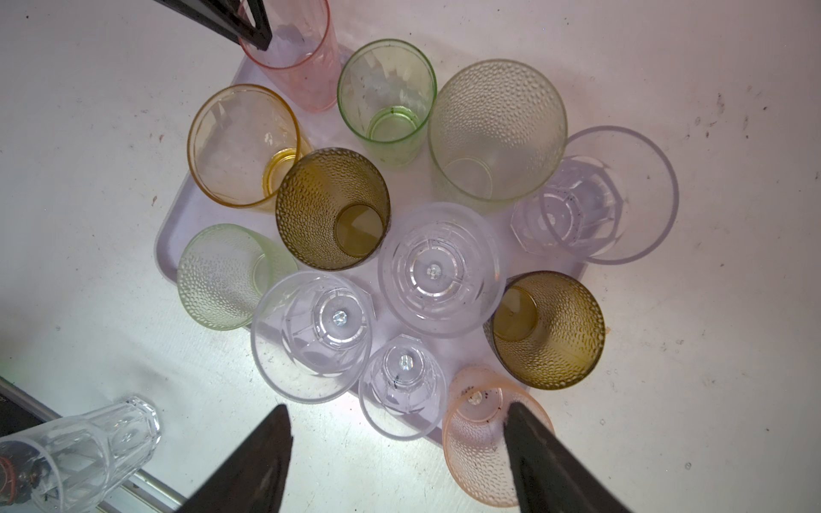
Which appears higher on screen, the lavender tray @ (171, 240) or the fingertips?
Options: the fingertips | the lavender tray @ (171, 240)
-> the lavender tray @ (171, 240)
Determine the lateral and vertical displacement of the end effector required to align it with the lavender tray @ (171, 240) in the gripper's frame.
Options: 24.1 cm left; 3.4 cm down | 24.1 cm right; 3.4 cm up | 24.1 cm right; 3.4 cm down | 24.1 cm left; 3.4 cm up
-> 24.1 cm left; 3.4 cm down
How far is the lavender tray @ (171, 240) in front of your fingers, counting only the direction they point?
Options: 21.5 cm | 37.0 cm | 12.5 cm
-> 21.5 cm
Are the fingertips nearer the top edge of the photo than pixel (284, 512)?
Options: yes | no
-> yes
